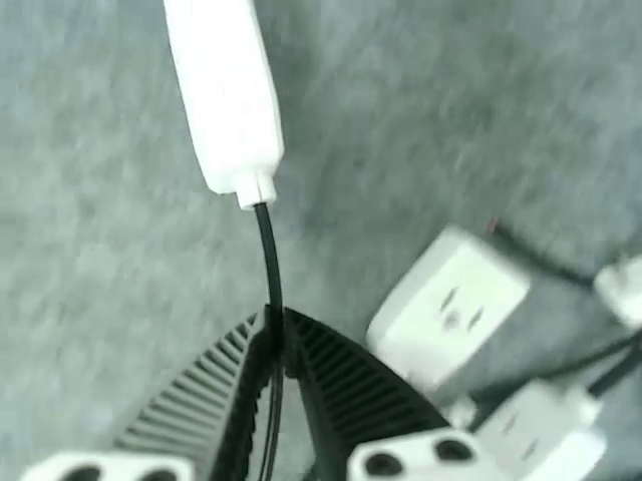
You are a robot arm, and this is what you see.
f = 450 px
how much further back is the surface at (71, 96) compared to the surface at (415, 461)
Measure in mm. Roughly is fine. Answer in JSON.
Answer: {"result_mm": 62}
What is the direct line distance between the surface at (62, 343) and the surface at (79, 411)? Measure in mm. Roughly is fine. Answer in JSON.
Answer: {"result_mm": 27}
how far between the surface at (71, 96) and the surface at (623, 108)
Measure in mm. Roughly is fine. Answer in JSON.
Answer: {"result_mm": 175}
